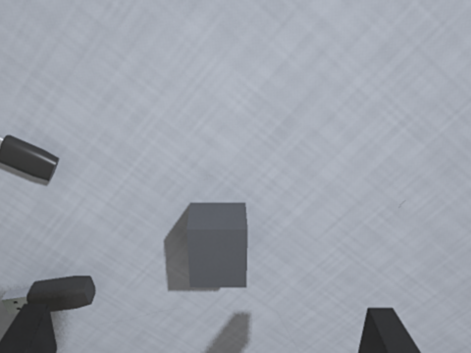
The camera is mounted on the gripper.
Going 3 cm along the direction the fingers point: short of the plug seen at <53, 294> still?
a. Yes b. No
a
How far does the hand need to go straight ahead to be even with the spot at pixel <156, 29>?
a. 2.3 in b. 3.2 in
a
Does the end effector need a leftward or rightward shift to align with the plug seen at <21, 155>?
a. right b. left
b
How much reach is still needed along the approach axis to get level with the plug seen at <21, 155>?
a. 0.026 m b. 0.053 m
b
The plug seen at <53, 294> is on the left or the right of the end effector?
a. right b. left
b
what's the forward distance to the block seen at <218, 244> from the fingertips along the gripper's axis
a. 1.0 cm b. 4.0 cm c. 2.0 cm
b
